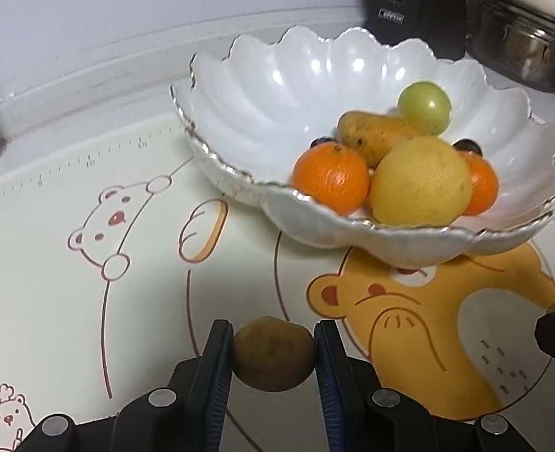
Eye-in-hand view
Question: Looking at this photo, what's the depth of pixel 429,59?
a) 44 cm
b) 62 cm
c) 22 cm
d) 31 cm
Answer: d) 31 cm

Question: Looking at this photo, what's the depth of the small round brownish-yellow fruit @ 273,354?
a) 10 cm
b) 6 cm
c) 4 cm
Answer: a) 10 cm

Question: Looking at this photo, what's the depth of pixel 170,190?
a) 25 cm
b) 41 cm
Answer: a) 25 cm

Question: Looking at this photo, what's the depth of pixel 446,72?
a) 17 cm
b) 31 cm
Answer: b) 31 cm

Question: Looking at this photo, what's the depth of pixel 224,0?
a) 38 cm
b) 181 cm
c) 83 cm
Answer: a) 38 cm

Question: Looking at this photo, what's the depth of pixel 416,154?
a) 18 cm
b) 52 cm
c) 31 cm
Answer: a) 18 cm

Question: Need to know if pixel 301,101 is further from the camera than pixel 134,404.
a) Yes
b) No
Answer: a) Yes

